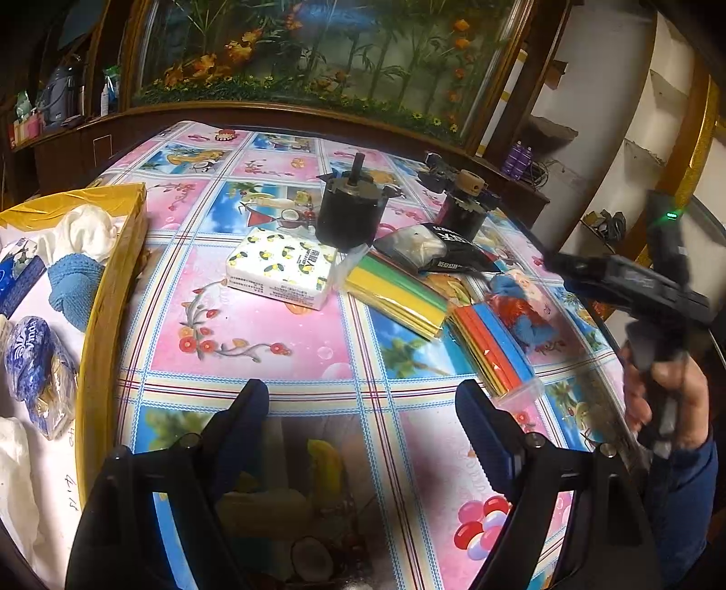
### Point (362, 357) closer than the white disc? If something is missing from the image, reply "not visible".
not visible

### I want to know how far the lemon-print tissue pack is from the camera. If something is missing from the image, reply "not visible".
7.2 inches.

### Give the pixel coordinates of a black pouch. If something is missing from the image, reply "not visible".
(435, 247)

